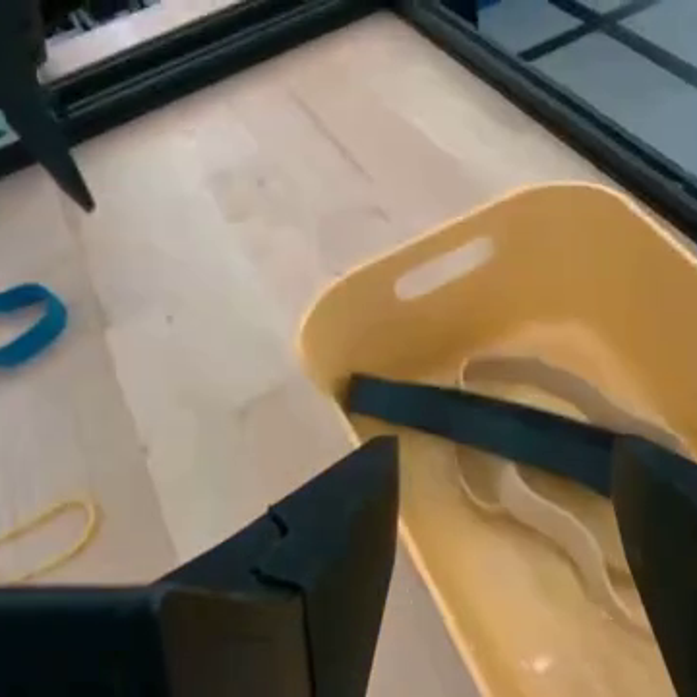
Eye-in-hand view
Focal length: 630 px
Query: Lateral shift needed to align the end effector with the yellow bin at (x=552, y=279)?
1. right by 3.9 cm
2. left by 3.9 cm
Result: 1. right by 3.9 cm
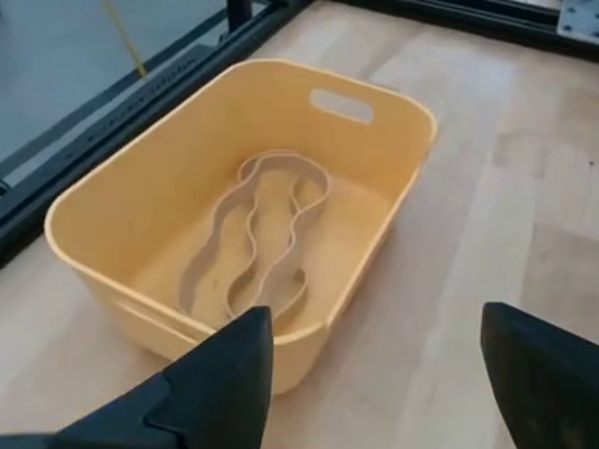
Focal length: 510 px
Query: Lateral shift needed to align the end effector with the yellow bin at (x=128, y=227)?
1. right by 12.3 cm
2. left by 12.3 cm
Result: 2. left by 12.3 cm
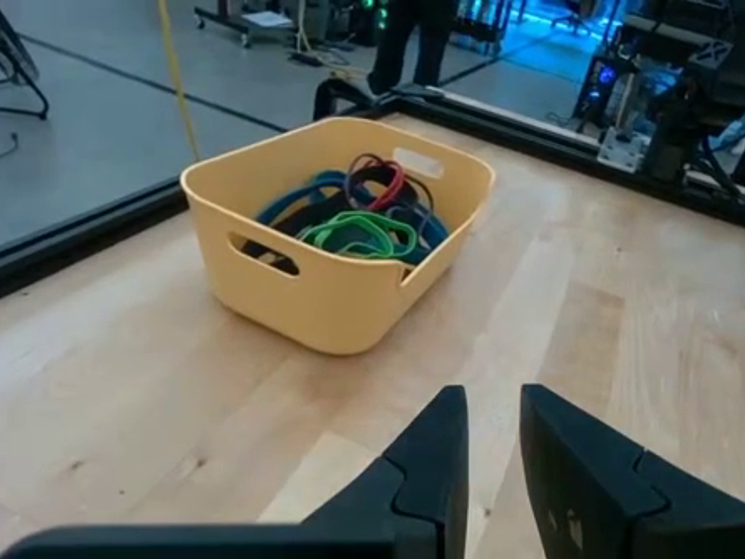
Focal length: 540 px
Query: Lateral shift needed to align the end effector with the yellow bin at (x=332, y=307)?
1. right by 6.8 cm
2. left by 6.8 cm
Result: 2. left by 6.8 cm
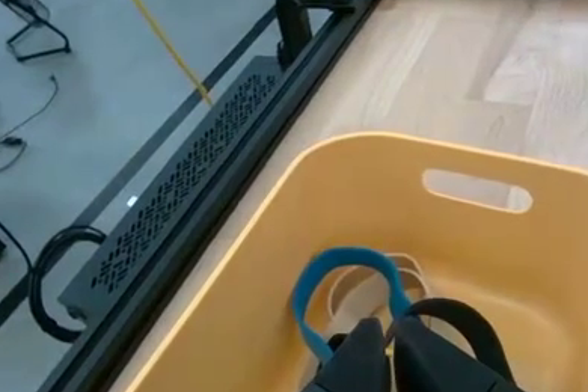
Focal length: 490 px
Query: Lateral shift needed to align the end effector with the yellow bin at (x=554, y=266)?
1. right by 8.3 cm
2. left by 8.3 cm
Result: 1. right by 8.3 cm
